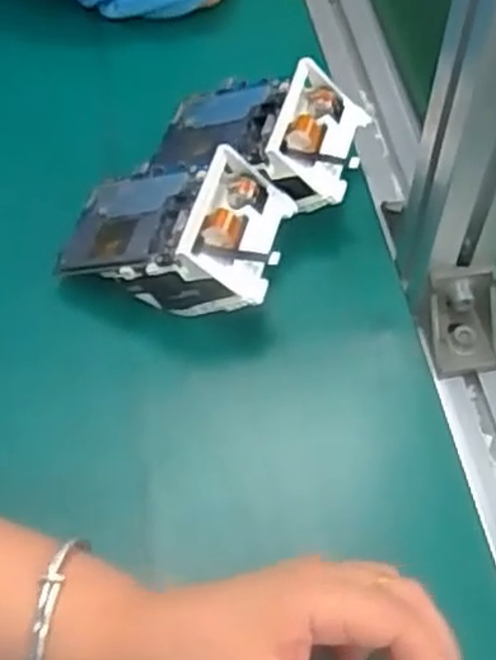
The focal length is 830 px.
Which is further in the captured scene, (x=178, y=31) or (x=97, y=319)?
(x=178, y=31)

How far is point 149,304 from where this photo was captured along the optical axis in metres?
0.448

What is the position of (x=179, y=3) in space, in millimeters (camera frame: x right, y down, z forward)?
(-43, -210, 564)

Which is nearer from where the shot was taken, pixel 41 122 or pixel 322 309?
pixel 322 309

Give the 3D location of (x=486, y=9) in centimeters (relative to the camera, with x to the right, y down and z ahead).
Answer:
(9.4, -12.5, 32.9)

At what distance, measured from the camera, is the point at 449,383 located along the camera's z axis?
42.8 centimetres

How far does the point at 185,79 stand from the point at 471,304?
260 mm

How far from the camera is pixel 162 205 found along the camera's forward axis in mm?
442

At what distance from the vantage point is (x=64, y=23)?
1.880 feet

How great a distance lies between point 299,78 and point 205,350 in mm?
159

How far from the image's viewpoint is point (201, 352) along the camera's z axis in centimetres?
44.4

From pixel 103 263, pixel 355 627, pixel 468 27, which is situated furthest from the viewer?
pixel 103 263

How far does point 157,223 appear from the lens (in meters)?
0.433

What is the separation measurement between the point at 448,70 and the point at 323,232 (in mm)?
129

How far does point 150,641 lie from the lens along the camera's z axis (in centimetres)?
30.0

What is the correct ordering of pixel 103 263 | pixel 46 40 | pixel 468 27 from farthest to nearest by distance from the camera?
pixel 46 40 > pixel 103 263 > pixel 468 27

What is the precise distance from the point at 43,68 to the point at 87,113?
3.8 centimetres

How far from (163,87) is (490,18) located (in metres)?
0.285

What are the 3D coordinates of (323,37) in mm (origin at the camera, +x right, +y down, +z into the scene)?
(53, -198, 582)

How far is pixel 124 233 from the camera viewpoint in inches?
17.31

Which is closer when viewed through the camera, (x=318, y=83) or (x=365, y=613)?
(x=365, y=613)

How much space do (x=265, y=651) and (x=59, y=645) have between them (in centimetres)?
7.9

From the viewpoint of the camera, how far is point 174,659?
297mm
